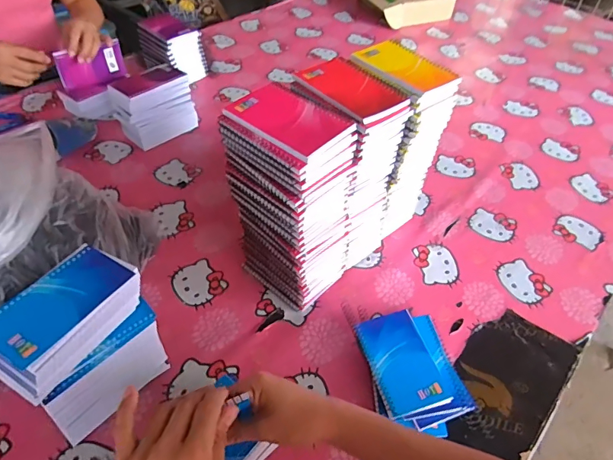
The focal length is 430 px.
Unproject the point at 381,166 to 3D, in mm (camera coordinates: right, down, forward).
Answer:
(105, -88, 589)

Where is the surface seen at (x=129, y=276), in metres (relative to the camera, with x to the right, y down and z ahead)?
(-0.192, 0.051, 0.473)

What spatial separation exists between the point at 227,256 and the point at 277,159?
312 mm

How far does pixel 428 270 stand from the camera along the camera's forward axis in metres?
0.71

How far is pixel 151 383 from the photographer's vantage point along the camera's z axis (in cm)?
57.4

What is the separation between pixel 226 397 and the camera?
1.305 ft

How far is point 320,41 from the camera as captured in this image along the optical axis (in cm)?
131.8

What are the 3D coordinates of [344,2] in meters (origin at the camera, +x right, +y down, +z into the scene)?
(0.135, -0.798, 1.496)

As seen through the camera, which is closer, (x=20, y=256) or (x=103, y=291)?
(x=103, y=291)

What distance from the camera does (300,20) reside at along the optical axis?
55.66 inches

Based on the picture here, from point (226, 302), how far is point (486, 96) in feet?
2.81

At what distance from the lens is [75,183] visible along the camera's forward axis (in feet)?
2.08

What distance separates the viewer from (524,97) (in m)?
1.10

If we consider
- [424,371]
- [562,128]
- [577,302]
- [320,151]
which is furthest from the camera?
[562,128]

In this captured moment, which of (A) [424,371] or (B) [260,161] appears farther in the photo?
(A) [424,371]

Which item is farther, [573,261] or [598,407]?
[598,407]

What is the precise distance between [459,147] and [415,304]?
44.9 centimetres

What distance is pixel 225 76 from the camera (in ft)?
3.73

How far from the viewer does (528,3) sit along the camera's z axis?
5.360ft

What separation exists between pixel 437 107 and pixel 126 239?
1.592ft

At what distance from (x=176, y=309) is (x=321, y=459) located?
0.974 ft

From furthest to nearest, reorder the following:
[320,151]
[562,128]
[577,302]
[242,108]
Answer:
[562,128] > [577,302] > [242,108] > [320,151]

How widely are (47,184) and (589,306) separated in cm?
82.5
